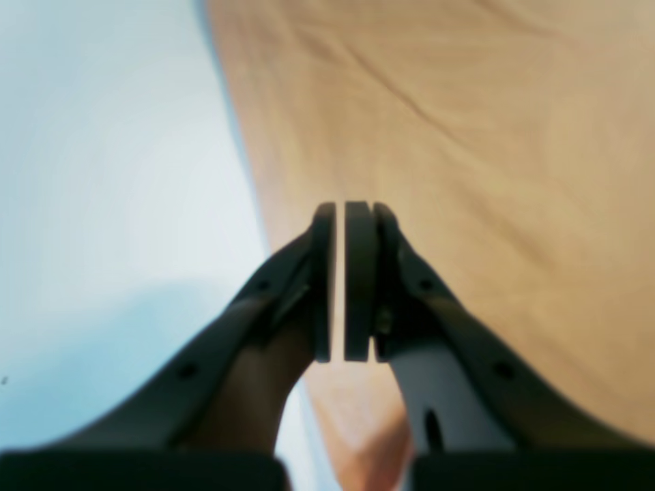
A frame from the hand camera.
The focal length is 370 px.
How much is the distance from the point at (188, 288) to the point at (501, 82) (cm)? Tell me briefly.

The Euclidean distance from the point at (188, 288) to the point at (501, 82) measures 19.1 cm.

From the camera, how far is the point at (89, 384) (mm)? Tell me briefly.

The point at (89, 384) has a depth from the camera of 152 mm.

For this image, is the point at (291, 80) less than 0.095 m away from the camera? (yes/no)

No

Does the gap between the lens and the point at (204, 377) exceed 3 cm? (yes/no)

Yes

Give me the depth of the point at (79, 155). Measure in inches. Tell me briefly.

The point at (79, 155) sits 6.5 in from the camera.

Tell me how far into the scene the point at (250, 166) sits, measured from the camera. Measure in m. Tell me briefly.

The point at (250, 166) sits 0.175 m from the camera.

